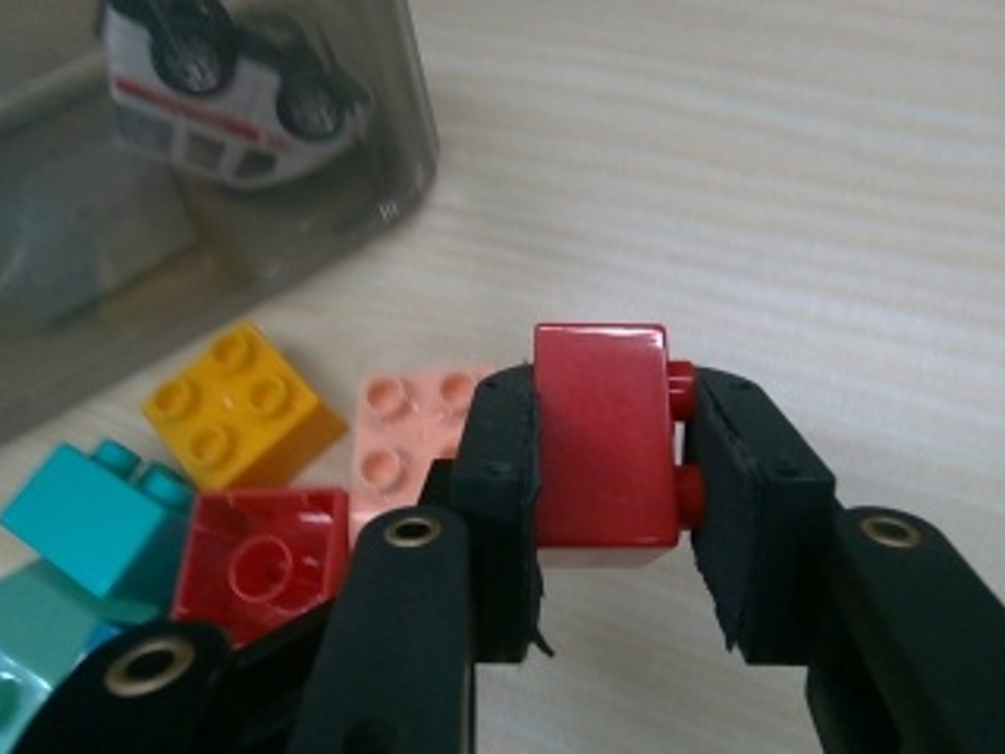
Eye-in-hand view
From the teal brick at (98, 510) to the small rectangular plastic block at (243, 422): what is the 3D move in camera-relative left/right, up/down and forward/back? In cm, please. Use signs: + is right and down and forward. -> (2.0, -1.6, 1.9)
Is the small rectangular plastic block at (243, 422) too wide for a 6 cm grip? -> No.
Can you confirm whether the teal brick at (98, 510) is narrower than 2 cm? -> No.
